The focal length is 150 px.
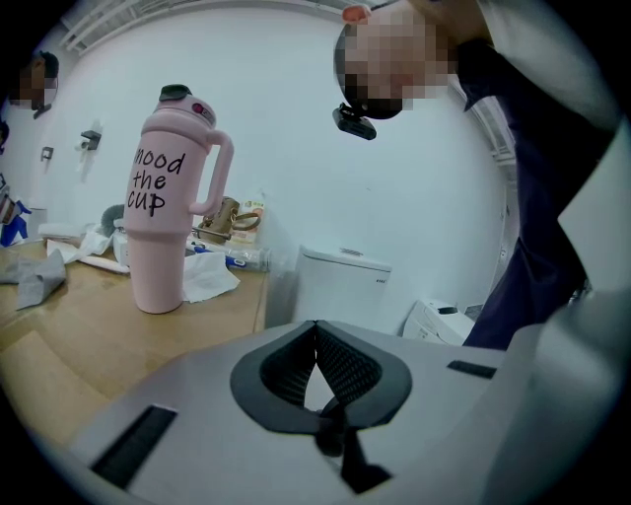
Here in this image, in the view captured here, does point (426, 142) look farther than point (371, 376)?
Yes

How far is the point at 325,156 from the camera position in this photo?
0.576 meters

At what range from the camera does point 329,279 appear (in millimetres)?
474

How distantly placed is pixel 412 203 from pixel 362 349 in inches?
34.57

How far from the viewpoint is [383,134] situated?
0.613 meters

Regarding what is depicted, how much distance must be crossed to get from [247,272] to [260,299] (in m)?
0.125

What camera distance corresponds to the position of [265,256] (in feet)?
1.170

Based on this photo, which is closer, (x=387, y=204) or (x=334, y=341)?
(x=334, y=341)

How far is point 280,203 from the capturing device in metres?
0.569

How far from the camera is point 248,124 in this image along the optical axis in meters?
0.482

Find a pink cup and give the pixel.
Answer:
[169, 218]

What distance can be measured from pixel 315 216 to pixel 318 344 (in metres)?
0.554

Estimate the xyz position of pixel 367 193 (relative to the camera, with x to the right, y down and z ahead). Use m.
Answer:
(0.240, -0.266, 0.643)

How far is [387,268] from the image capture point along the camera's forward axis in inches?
20.37

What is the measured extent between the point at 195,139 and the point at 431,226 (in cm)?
106.5

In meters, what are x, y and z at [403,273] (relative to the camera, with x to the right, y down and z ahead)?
(0.502, 0.129, 0.770)

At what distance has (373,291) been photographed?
524 mm
